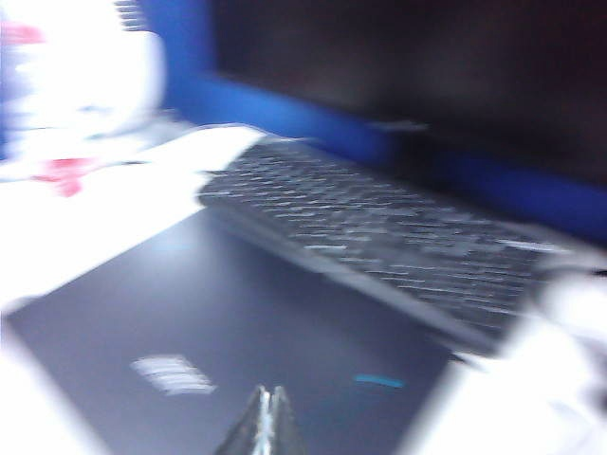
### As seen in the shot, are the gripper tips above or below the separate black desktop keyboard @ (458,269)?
Below.

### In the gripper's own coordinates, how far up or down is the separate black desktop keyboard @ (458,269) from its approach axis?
Down 18.3 cm.

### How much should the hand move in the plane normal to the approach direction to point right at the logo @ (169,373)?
Left 10.4 cm and down 19.4 cm.

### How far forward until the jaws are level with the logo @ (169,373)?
16.4 cm.

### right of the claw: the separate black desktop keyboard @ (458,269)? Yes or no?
Yes.

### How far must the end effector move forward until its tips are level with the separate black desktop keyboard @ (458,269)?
28.9 cm.

